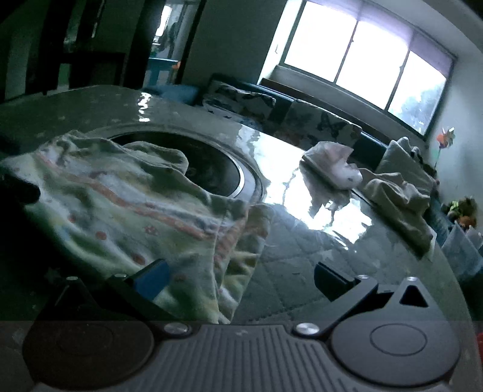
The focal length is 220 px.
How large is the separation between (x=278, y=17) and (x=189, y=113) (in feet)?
5.82

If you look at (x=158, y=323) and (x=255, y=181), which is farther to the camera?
(x=255, y=181)

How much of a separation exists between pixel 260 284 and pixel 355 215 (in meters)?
0.25

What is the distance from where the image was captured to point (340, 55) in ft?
6.52

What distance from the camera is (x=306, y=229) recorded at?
0.881 ft

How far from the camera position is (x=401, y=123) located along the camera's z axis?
2.04 m

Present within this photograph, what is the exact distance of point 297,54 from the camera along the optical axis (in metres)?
2.15

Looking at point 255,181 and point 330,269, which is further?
point 255,181

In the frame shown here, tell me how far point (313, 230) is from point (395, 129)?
2617 mm

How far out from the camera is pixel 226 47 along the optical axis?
1.69m

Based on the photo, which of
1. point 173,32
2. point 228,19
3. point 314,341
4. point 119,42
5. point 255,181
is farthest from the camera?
point 173,32

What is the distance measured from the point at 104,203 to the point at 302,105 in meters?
1.77

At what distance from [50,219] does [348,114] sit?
235.6 cm

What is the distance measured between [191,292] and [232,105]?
180.9 centimetres

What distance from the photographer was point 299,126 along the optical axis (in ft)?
5.44

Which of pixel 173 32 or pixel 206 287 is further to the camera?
pixel 173 32

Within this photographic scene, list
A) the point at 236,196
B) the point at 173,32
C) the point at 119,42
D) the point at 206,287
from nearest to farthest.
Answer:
the point at 206,287, the point at 236,196, the point at 119,42, the point at 173,32

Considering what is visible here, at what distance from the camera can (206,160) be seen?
0.34 m

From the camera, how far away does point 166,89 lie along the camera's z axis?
137.9 cm

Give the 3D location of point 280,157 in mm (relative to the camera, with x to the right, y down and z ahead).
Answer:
(81, -107, 458)

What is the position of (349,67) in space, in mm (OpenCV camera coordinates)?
(1267, -1654, 2019)

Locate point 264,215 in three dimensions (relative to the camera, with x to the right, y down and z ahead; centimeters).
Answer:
(2.3, 0.7, 22.6)

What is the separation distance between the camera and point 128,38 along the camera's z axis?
1.84m
